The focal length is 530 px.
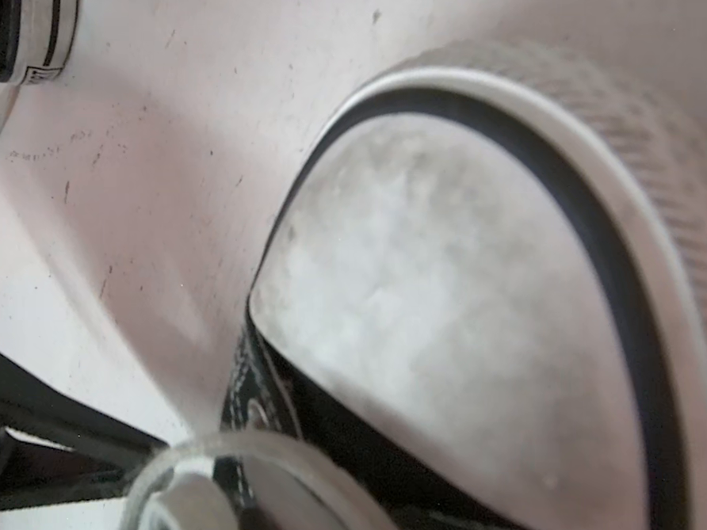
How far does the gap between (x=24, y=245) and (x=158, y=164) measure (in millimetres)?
145

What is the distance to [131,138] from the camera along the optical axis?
191 millimetres

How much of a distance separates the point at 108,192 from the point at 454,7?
6.09 inches

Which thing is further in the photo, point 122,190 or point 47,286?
point 47,286

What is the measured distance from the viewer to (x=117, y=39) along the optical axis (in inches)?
7.70

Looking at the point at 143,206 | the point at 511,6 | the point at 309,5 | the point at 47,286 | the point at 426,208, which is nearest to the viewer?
the point at 426,208

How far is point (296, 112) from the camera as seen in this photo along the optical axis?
136mm

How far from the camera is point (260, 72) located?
144 mm

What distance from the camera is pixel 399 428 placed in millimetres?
86

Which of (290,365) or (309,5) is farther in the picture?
(309,5)

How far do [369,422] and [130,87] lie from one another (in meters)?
0.161

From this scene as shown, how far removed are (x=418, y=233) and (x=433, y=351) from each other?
1.6cm

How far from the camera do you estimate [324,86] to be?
0.129 m

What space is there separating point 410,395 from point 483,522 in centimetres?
1.8

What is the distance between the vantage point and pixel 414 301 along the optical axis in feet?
0.269

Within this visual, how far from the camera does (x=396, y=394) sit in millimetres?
86

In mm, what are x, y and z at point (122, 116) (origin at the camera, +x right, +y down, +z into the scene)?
(-92, -55, 195)

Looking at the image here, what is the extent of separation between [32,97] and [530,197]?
0.277m

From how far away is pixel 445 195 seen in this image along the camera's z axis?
3.04 inches

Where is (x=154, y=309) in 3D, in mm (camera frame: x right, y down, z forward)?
(-73, 15, 186)

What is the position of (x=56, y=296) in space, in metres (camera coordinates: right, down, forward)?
(-0.148, 0.015, 0.241)

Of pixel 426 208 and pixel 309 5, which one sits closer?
pixel 426 208

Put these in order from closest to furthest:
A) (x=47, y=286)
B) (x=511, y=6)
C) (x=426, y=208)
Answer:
(x=426, y=208), (x=511, y=6), (x=47, y=286)
